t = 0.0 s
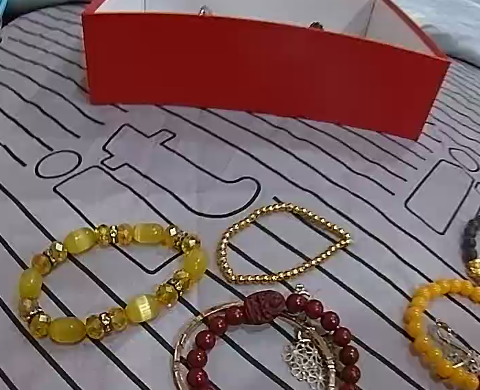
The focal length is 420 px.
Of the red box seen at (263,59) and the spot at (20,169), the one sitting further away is the red box seen at (263,59).
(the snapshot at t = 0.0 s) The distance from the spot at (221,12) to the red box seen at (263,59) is 18.1 cm.
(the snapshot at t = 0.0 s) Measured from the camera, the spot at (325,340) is 16.0 cm away.
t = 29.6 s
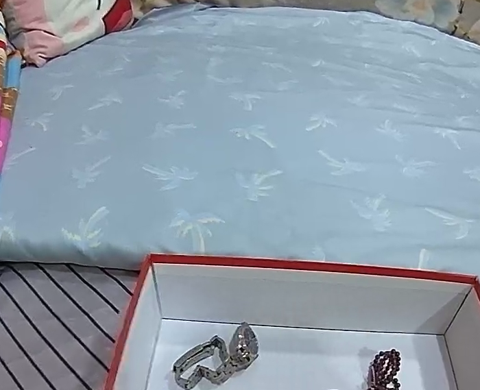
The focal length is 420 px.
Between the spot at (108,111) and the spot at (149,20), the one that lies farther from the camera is the spot at (149,20).
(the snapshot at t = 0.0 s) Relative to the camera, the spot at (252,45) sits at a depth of 23.9 cm.
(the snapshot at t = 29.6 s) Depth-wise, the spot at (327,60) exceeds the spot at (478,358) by 47.7 cm.
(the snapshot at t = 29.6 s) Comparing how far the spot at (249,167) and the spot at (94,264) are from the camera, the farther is the spot at (249,167).
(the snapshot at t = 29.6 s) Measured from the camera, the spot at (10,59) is 62.5 cm away.
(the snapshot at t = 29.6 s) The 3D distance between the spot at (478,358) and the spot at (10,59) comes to 75.7 cm.
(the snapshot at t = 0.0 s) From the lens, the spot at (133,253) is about 18.2 cm away.
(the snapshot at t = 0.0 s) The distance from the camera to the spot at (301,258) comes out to 19.1 cm.
